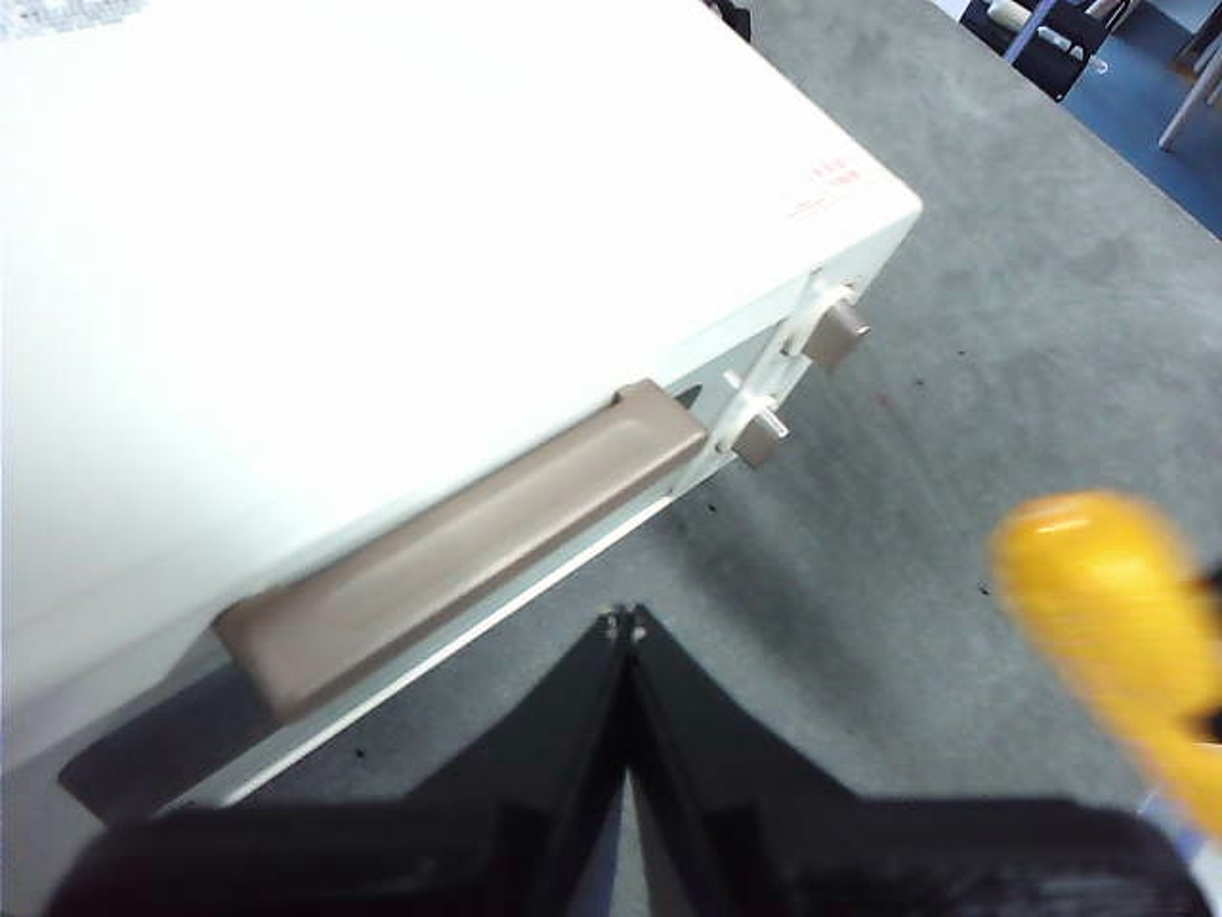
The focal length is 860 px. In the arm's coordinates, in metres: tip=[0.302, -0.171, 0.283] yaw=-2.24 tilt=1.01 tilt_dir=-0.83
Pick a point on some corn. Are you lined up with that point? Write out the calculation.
Corn: pixel (1127, 631)
Going straight down, the gripper lands at: (552, 795)
Offset right in the image ≈ 0.150 m
Offset up in the image ≈ 0.049 m
Image right, in the arm's axes = (cos(yaw), sin(yaw)) = (cos(-2.24), sin(-2.24)) = (-0.620, -0.784)
Image up, in the arm's axes = (-sin(yaw), cos(yaw)) = (0.784, -0.620)
Move = offset right × image right + offset up × image up = 0.150 × (-0.620, -0.784) + 0.049 × (0.784, -0.620) = (-0.055, -0.148) m
Goal = tip + move = (0.302, -0.171) + (-0.055, -0.148) = (0.247, -0.319) m
Length of the move = √((-0.055)² + (-0.148)²) = 0.158 m
Lined up (within 0.02 m)? 0.158 ≥ 0.02, so no
